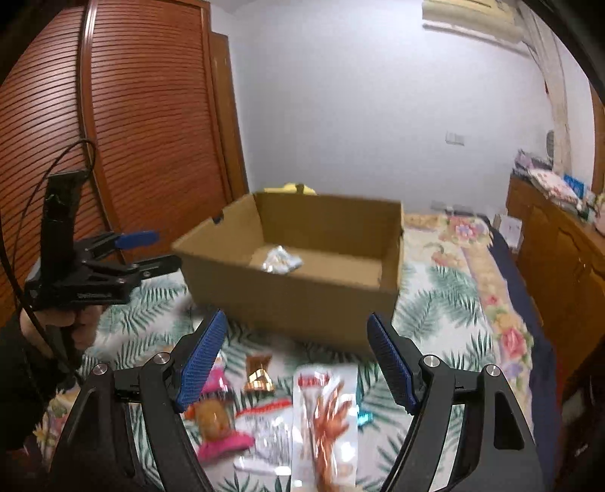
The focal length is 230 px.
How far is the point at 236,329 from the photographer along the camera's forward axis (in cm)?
33.1

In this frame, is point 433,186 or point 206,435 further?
point 433,186

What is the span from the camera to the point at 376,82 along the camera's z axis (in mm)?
1429

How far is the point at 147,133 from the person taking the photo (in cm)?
72.0

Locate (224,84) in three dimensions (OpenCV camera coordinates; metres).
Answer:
(-0.666, -1.533, 1.664)

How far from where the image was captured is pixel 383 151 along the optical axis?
1741mm

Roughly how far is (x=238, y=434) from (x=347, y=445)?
0.351 ft

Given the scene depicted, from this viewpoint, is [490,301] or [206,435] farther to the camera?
[490,301]

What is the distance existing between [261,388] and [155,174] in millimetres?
938

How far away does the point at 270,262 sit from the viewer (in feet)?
1.47

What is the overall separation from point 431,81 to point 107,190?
2167 millimetres

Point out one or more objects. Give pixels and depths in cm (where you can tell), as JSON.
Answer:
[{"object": "long clear packet", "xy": [326, 423]}, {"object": "leaf-print bedspread", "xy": [435, 303], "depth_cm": 32.6}]

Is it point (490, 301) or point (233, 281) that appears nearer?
point (233, 281)

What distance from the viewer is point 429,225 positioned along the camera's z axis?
1.08 metres

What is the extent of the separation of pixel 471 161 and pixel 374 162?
35.15 inches

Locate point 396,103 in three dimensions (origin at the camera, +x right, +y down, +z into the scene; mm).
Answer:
(804, -1187, 1469)

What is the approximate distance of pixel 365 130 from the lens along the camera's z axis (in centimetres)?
170.0

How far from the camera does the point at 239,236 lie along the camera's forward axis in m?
0.45
